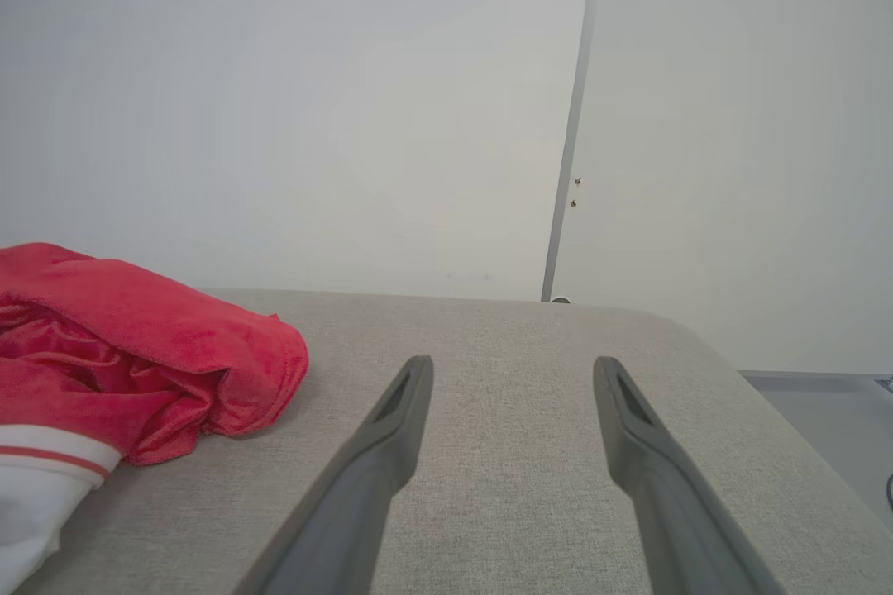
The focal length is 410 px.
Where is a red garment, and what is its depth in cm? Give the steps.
Location: (129, 362)
Endpoints: (112, 446), (152, 273)
Apparent size = sqrt((152 - 112)^2 + (446 - 273)^2) = 178 px
Physical size: about 9.3 cm
Distance from the camera = focal length * physical size / apparent size = 410 * 9.3 / 178 = 21.4 cm
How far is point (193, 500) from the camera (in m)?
0.21
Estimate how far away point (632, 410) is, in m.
0.09
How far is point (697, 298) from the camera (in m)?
0.83
